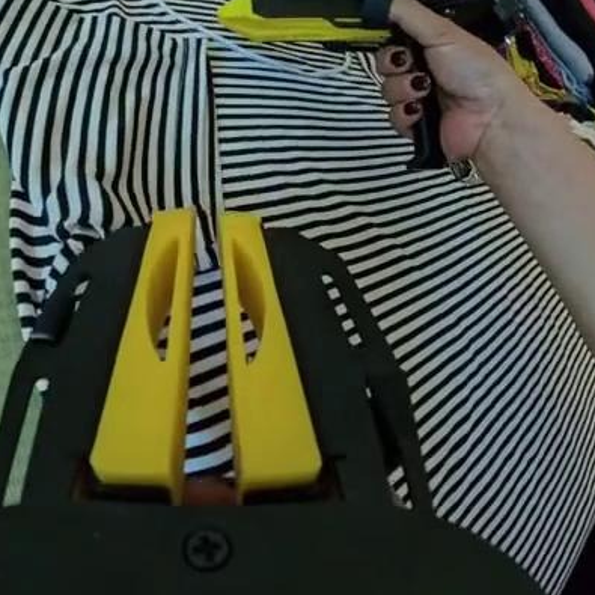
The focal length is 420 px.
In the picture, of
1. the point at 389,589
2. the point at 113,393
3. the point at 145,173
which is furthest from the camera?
the point at 145,173

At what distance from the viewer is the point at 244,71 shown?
1.028 ft

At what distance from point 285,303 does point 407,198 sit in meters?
0.31

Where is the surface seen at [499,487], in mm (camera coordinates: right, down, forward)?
(158, 147, 297)

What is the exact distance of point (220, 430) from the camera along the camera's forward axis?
0.19 meters

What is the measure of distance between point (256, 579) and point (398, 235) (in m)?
0.32

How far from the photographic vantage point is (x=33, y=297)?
16.6 centimetres

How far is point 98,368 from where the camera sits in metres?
0.07

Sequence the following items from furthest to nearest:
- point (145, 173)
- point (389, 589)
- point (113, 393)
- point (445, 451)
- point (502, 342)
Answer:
point (502, 342) > point (445, 451) > point (145, 173) > point (113, 393) > point (389, 589)

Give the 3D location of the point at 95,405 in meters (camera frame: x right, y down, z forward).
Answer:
(-0.035, 0.020, 0.069)

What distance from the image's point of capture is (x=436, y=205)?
399 millimetres

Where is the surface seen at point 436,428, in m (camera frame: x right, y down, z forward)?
(0.097, 0.091, 0.283)

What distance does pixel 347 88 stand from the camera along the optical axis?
1.312 ft

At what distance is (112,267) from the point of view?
0.09 metres

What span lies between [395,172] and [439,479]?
0.26 metres

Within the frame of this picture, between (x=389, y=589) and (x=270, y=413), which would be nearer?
(x=389, y=589)

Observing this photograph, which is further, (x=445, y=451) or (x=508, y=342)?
(x=508, y=342)

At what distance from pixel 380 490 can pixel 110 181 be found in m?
0.20

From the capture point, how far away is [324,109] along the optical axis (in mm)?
361

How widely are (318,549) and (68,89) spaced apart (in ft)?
0.85

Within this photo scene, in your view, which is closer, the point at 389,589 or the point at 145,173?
the point at 389,589

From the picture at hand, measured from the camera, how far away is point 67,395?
0.07 m

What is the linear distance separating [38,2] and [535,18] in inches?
53.58
